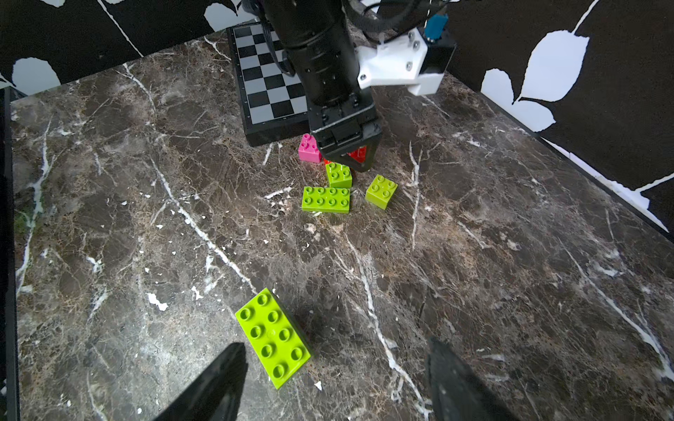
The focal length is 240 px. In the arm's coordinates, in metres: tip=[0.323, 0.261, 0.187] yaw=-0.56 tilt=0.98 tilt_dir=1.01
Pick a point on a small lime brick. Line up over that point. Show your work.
Small lime brick: pixel (382, 187)
Going straight down, the gripper lands at: (334, 356)
Offset right in the image ≈ 0.063 m
Offset up in the image ≈ 0.184 m
Image right, in the arm's axes = (cos(yaw), sin(yaw)) = (cos(-0.56), sin(-0.56)) = (0.847, -0.531)
Image up, in the arm's axes = (-sin(yaw), cos(yaw)) = (0.531, 0.847)
Move = offset right · image right + offset up · image up = 0.063 · (0.847, -0.531) + 0.184 · (0.531, 0.847) = (0.151, 0.122) m
Goal = tip + move = (0.323, 0.261) + (0.151, 0.122) = (0.474, 0.383) m
Distance to move = √(0.151² + 0.122²) = 0.194 m
Already lined up (within 0.02 m)? 0.194 ≥ 0.02, so no
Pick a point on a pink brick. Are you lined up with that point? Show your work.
Pink brick: pixel (310, 154)
Going straight down, the gripper lands at: (334, 356)
Offset right in the image ≈ -0.037 m
Offset up in the image ≈ 0.240 m
Image right, in the arm's axes = (cos(yaw), sin(yaw)) = (cos(-0.56), sin(-0.56)) = (0.847, -0.531)
Image up, in the arm's axes = (-sin(yaw), cos(yaw)) = (0.531, 0.847)
Move = offset right · image right + offset up · image up = -0.037 · (0.847, -0.531) + 0.240 · (0.531, 0.847) = (0.096, 0.223) m
Goal = tip + move = (0.323, 0.261) + (0.096, 0.223) = (0.419, 0.484) m
Distance to move = √(0.096² + 0.223²) = 0.243 m
Lined up (within 0.02 m)? 0.243 ≥ 0.02, so no
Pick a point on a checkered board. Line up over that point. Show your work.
Checkered board: pixel (272, 100)
Going straight down, the gripper lands at: (334, 356)
Offset right in the image ≈ -0.101 m
Offset up in the image ≈ 0.331 m
Image right, in the arm's axes = (cos(yaw), sin(yaw)) = (cos(-0.56), sin(-0.56)) = (0.847, -0.531)
Image up, in the arm's axes = (-sin(yaw), cos(yaw)) = (0.531, 0.847)
Move = offset right · image right + offset up · image up = -0.101 · (0.847, -0.531) + 0.331 · (0.531, 0.847) = (0.090, 0.334) m
Goal = tip + move = (0.323, 0.261) + (0.090, 0.334) = (0.413, 0.595) m
Distance to move = √(0.090² + 0.334²) = 0.346 m
Already lined up (within 0.02 m)? 0.346 ≥ 0.02, so no
